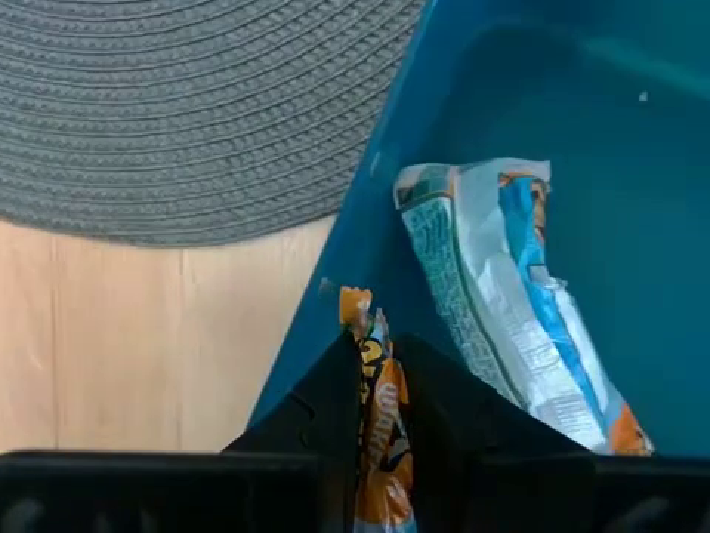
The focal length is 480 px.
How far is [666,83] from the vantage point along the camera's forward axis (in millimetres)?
145

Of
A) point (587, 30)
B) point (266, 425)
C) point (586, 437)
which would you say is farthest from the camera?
point (587, 30)

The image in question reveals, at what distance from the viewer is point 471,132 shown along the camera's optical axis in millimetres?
147

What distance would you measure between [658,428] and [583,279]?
51 mm

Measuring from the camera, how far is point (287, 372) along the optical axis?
0.496ft

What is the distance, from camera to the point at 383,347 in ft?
0.31

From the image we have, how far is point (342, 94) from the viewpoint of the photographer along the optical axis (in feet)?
0.48

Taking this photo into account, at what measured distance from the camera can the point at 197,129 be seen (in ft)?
0.49

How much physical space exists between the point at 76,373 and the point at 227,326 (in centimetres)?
5.6

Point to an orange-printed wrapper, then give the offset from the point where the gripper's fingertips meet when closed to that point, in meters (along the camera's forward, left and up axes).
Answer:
(380, 415), offset (-0.026, -0.004, -0.006)

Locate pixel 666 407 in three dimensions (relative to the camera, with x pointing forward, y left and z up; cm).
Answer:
(15.1, -9.3, -4.3)

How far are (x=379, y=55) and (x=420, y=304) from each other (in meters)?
0.08

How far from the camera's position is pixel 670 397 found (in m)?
0.15

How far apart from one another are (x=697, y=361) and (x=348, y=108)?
0.13 meters

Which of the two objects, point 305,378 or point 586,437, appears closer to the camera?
point 305,378

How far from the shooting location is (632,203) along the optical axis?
0.15m

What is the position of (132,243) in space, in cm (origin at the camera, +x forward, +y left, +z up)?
(15.0, 7.3, 0.8)

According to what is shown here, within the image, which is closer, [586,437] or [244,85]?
[586,437]
